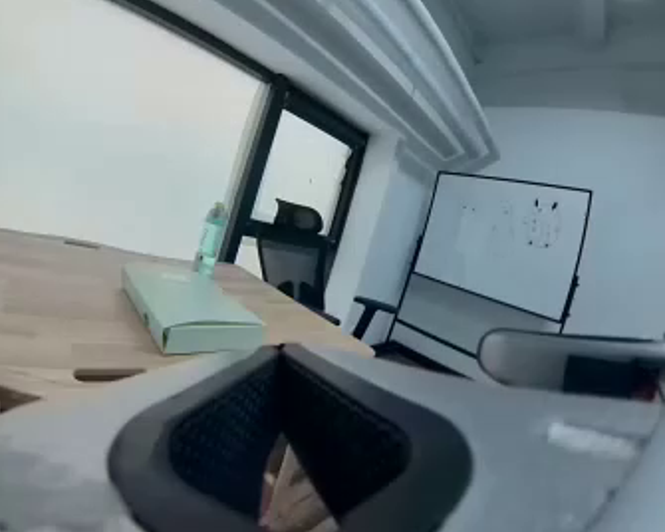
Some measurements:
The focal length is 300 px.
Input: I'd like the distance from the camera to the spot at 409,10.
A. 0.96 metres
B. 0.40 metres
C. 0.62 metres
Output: A
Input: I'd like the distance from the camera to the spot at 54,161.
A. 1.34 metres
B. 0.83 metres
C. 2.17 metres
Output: B
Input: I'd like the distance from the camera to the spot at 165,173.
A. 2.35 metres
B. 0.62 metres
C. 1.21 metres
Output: C
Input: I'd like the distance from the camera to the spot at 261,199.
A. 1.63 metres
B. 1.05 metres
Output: A
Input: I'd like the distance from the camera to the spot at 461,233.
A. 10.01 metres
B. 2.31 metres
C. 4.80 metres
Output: B
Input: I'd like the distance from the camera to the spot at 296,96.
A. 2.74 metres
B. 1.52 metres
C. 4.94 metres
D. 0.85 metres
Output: B
